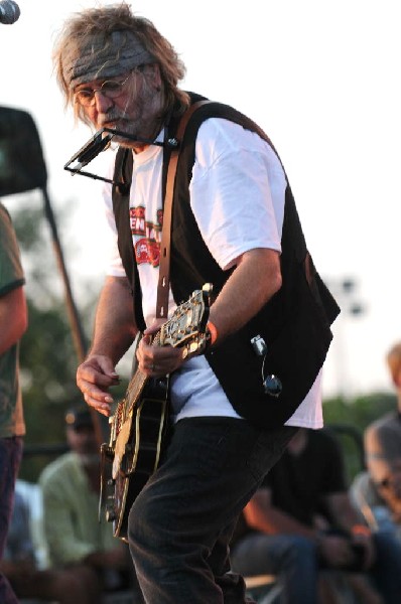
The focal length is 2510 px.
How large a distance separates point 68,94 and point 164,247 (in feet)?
2.58

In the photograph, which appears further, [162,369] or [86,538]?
[86,538]

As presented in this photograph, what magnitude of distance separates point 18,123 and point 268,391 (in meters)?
5.48

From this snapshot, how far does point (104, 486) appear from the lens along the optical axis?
27.3ft

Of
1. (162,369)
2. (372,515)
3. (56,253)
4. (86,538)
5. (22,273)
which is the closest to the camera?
(162,369)

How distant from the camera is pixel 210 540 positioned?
7336 millimetres

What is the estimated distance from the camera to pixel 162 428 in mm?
7480

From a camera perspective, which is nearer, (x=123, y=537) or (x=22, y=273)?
(x=123, y=537)

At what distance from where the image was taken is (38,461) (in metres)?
69.7

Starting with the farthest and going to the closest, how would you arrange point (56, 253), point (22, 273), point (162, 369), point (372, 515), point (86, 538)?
point (372, 515) → point (86, 538) → point (56, 253) → point (22, 273) → point (162, 369)

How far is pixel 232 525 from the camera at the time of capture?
7.83 metres

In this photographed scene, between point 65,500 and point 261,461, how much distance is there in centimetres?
810

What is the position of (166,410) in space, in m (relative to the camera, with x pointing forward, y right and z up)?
(7.54, -0.10, -0.33)

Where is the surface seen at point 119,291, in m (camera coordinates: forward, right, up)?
(8.89, -0.29, 0.04)

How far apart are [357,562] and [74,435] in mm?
1949

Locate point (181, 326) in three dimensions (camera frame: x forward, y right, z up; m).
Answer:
(6.87, -0.05, -0.07)

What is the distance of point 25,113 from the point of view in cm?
1255

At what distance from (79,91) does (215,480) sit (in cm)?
150

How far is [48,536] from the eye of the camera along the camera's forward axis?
50.7 ft

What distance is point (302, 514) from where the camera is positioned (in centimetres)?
1580

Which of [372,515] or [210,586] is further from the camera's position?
[372,515]

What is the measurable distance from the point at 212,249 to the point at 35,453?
343 inches

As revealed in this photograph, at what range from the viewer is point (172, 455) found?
7348mm
